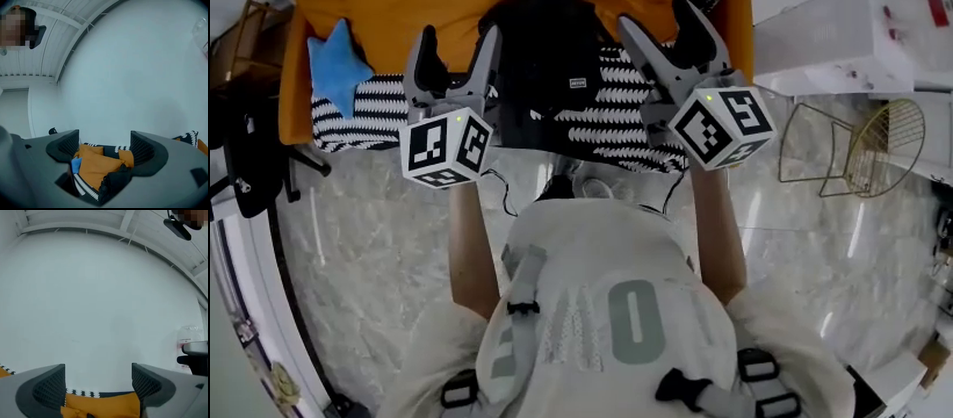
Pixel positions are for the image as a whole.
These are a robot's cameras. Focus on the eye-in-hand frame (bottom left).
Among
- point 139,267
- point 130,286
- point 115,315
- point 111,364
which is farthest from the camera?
point 139,267

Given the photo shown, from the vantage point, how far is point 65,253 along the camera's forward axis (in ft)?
2.73

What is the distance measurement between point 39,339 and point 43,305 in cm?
28.1

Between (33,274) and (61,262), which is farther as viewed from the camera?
(61,262)

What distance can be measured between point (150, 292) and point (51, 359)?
122.2 cm

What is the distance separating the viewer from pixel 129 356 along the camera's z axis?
615 millimetres

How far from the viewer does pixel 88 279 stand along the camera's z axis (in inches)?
30.39

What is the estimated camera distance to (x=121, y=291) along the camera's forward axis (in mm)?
820

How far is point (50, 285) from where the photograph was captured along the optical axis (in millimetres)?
656

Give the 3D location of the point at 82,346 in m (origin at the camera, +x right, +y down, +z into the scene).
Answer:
(-0.158, 0.241, 0.557)

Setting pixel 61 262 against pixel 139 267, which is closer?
pixel 61 262

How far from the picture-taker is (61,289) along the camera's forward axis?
26.47 inches

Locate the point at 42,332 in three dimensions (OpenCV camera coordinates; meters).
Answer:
(-0.472, 0.127, 0.515)

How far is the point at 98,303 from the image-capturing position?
27.97 inches

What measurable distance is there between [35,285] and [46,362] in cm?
69.0

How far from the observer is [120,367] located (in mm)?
564

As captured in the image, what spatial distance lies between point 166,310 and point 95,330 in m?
0.93
